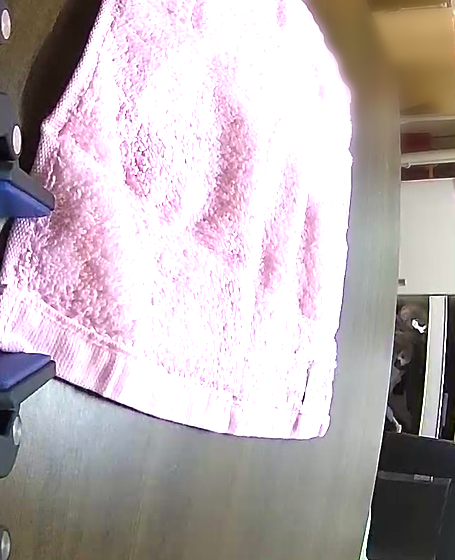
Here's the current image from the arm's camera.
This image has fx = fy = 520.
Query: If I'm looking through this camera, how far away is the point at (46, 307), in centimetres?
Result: about 16.9 centimeters
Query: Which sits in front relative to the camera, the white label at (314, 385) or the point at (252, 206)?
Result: the point at (252, 206)
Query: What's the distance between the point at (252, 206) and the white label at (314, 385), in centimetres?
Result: about 15.3 centimeters
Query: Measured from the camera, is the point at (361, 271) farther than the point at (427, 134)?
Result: no
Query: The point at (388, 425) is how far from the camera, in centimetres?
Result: about 132.2 centimeters
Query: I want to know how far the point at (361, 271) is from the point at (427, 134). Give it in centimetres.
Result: about 152.9 centimeters
